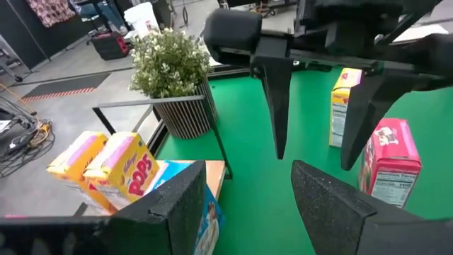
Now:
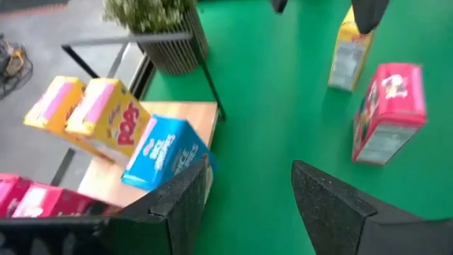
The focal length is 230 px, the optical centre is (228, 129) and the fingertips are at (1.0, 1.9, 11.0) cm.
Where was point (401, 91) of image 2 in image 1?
[393, 140]
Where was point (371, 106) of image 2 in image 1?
[370, 156]
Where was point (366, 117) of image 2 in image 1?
[367, 168]
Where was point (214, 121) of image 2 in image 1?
[222, 177]
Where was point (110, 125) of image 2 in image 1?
[124, 173]
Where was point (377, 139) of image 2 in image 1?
[382, 189]
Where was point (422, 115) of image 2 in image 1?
[416, 160]
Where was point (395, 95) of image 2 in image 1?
[388, 142]
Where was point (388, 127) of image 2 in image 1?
[388, 174]
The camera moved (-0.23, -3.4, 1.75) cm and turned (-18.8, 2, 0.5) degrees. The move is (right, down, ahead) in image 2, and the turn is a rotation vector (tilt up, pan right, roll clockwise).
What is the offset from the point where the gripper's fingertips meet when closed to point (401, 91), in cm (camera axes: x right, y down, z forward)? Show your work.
Match in image 1: (393, 140)
Lens distortion: small
Without the rotation = (393, 140) rotated by (18.8, -2, -0.5) degrees = (387, 62)
Parallax in y = 62 − 91 = -29 px
Pixels from centre = 62 − 129 = -67 px
Depth = (focal length × move down − pixels from centre × move ahead) / parallax = (230 × (-3.4) − (-67) × 1.75) / (-29) = (-782 − (-117.25)) / (-29) = -664.75 / (-29) = 22.9 cm
Right of the camera ≈ 17.5 cm
Down from the camera ≈ -3.9 cm
From the fingertips = (right, down, depth) − fingertips = (17.5, -3.9, 22.9) − (1.0, 1.9, 11.0) = (16.5, -5.8, 11.9) cm
Would closing now pinch that exact spot? no
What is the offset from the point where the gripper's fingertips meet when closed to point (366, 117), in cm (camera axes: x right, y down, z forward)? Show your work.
Match in image 1: (367, 168)
Lens distortion: small
Without the rotation = (367, 168) rotated by (18.8, -2, -0.5) degrees = (356, 91)
Parallax in y = 91 − 117 = -26 px
Pixels from centre = 91 − 129 = -38 px
Depth = (focal length × move down − pixels from centre × move ahead) / parallax = (230 × (-3.4) − (-38) × 1.75) / (-26) = (-782 − (-66.5)) / (-26) = -715.5 / (-26) = 27.5 cm
Right of the camera ≈ 16.7 cm
Down from the camera ≈ -1.5 cm
From the fingertips = (right, down, depth) − fingertips = (16.7, -1.5, 27.5) − (1.0, 1.9, 11.0) = (15.7, -3.4, 16.5) cm
Would closing now pinch that exact spot? no
